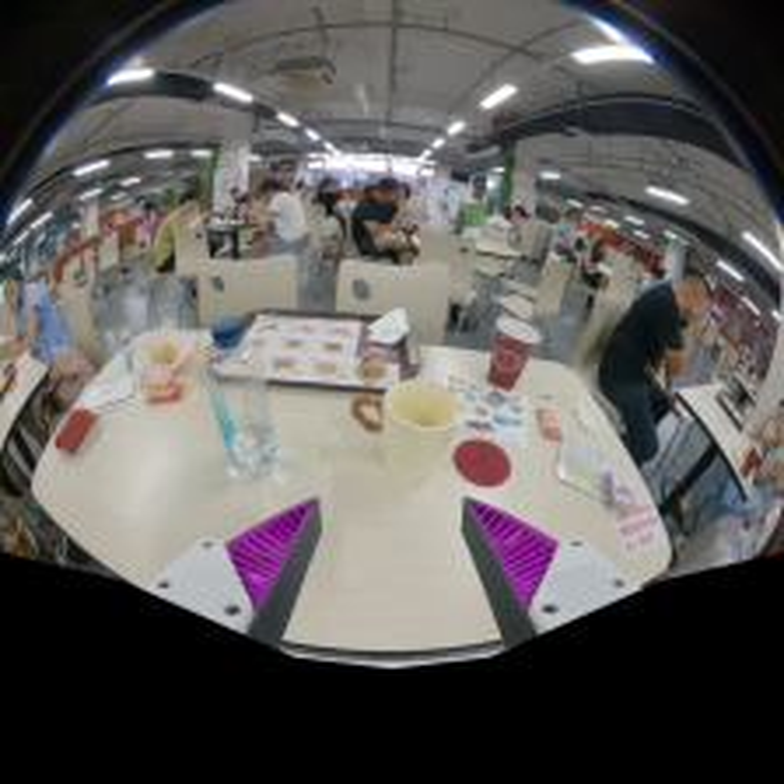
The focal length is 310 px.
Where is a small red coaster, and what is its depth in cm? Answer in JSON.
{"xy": [484, 463], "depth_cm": 42.8}
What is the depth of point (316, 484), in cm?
36.7
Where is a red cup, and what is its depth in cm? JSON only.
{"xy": [516, 341], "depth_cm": 51.7}
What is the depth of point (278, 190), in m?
2.15
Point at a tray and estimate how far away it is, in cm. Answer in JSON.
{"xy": [407, 355], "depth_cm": 59.7}
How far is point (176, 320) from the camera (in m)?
2.16
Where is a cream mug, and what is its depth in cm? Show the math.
Location: (432, 414)
Opposite edges: (381, 442), (452, 397)
Span in the image = √((452 - 381)² + (442 - 397)²) = 84 px
Physical span ≈ 10.7 cm
Depth = focal length × physical span / span in the image = 310 × 10.7 / 84 = 39.5 cm
